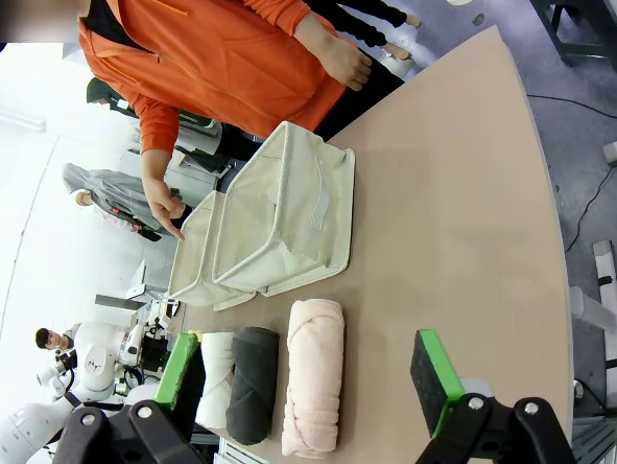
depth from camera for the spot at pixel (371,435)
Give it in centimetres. 41.8
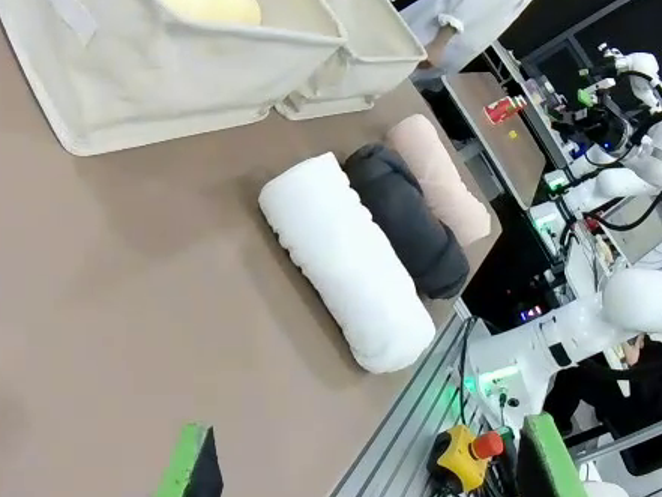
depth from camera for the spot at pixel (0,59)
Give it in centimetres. 35.5
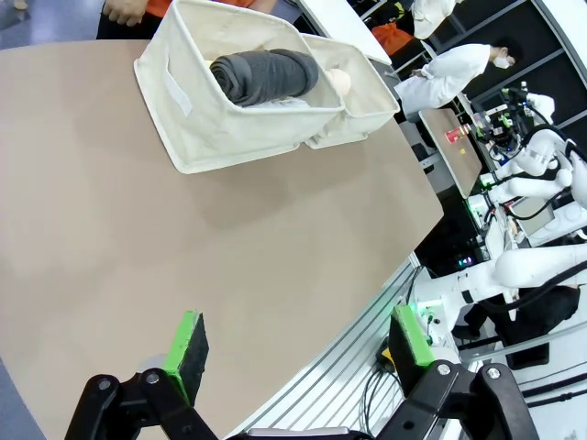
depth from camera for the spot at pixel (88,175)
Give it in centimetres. 34.7
